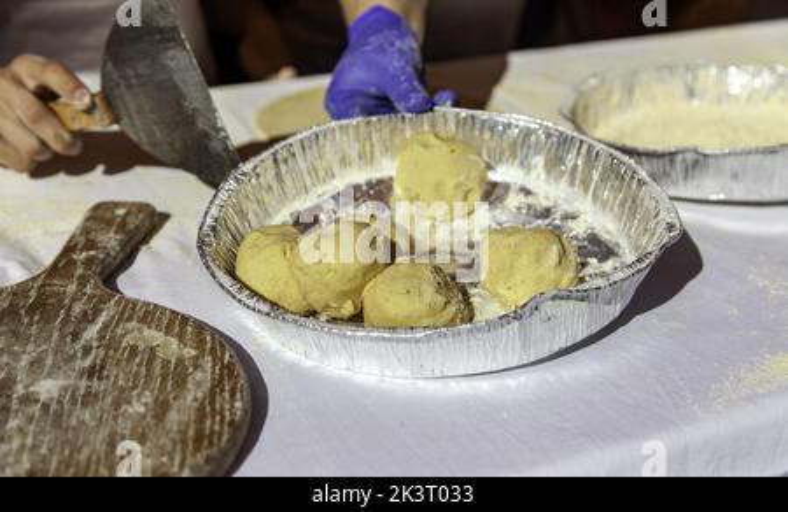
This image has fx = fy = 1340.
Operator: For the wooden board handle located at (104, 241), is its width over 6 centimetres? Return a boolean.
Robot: False
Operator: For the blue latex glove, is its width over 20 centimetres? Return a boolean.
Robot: False
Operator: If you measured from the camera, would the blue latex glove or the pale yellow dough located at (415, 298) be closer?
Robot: pale yellow dough
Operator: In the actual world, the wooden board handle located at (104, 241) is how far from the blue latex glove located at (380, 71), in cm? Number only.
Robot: 24
